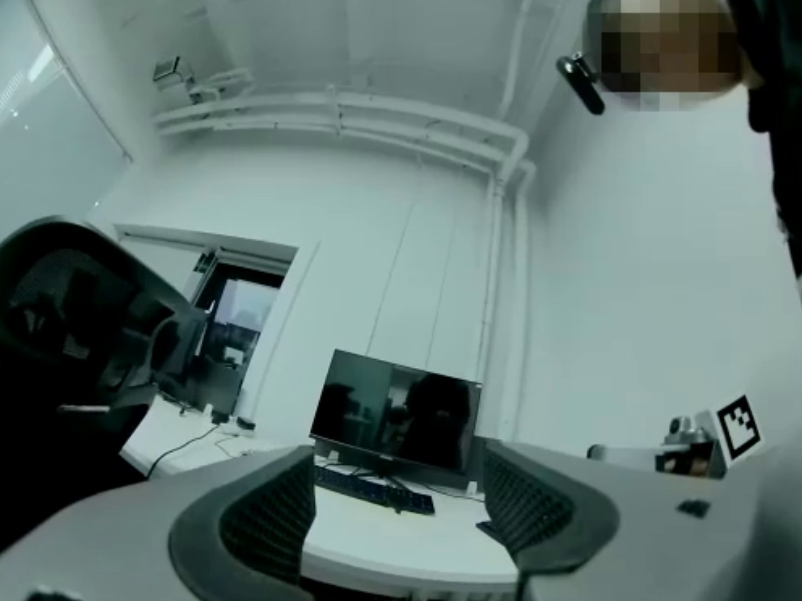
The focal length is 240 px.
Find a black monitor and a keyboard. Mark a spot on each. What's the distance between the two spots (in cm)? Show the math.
Black monitor: pixel (385, 409), depth ≈ 90.6 cm
Keyboard: pixel (396, 498), depth ≈ 67.5 cm
Offset in the image plane ≈ 23.0 cm
Depth offset = 90.6 - 67.5 = 23.1 cm
Distance = sqrt(offset in the image plane^2 + depth offset^2) = sqrt(23.0^2 + 23.1^2) = 32.6 cm
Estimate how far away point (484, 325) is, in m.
1.207
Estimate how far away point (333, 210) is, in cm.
144.4
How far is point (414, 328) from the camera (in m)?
1.265
